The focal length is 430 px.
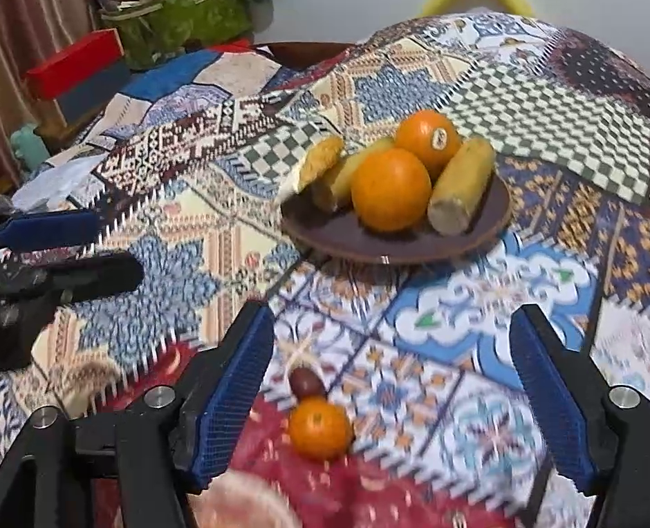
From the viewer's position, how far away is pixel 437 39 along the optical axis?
1.812 ft

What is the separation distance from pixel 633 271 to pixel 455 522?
0.786 ft

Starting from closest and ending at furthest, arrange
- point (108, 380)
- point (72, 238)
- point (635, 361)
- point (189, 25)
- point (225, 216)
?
point (72, 238) < point (635, 361) < point (108, 380) < point (225, 216) < point (189, 25)

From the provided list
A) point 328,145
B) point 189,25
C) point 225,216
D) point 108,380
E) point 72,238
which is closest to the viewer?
point 72,238

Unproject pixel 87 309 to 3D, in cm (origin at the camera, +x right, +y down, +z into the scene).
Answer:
(-19.8, 4.3, 31.6)

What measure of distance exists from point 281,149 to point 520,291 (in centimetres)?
28.4

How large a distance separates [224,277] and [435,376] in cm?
18.1

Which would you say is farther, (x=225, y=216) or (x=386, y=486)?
(x=225, y=216)

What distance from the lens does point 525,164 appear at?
0.38m

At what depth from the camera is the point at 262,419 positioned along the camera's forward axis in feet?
0.80

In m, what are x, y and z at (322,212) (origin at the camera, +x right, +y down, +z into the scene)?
(-0.002, -0.044, 0.366)

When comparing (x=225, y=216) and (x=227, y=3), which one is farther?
(x=227, y=3)

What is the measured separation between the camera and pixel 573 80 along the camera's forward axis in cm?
47.9

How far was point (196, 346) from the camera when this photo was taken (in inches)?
11.24

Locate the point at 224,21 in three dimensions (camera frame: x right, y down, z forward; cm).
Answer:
(-45.2, -97.7, 153.8)

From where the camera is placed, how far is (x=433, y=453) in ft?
0.70

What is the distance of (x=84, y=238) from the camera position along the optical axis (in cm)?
20.1

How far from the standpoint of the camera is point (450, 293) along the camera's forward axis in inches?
11.26

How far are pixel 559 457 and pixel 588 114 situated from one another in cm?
50.2

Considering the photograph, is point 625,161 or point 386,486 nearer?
point 386,486

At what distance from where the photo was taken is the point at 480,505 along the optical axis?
185 mm

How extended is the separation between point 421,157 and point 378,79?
0.24 meters

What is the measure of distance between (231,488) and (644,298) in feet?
1.00
